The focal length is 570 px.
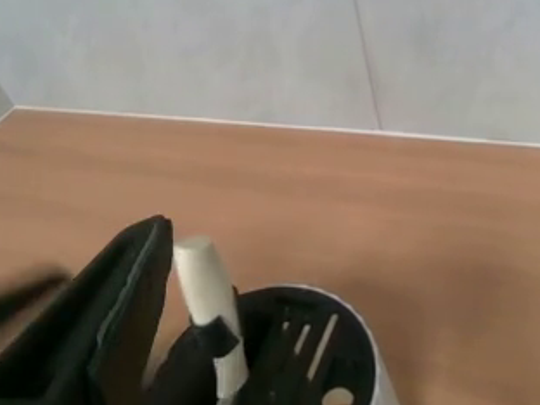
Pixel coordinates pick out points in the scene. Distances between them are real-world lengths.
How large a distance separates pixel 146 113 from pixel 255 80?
0.28 m

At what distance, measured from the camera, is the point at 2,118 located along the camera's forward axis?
3.917ft

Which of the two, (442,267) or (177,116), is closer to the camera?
(442,267)

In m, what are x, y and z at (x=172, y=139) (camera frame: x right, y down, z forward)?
(-0.162, -0.106, 0.996)

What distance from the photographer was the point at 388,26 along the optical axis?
68.6 centimetres

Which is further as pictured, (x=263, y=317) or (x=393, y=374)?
(x=393, y=374)

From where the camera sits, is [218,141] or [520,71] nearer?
[520,71]

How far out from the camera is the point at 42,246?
0.91 metres

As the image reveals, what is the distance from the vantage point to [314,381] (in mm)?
340

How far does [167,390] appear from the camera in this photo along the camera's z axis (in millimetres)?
354

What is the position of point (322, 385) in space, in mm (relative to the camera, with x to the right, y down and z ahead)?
(33, 112, 337)

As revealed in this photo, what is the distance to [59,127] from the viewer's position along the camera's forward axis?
115.6 centimetres

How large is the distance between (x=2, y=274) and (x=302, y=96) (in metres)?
0.52

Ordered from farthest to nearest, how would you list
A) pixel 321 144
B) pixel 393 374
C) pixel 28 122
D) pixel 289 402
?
pixel 28 122 > pixel 321 144 > pixel 393 374 > pixel 289 402

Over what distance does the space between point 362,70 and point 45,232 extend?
0.56 m

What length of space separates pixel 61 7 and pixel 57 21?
0.129ft

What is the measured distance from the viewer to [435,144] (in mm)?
764

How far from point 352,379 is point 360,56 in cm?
50.7

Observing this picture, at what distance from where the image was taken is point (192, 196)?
0.88 m

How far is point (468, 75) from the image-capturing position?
2.220 feet

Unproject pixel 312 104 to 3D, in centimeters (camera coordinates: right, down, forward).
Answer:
(6.5, -14.3, 83.9)

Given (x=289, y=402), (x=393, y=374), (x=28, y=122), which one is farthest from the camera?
(x=28, y=122)

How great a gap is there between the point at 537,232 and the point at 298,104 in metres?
0.40
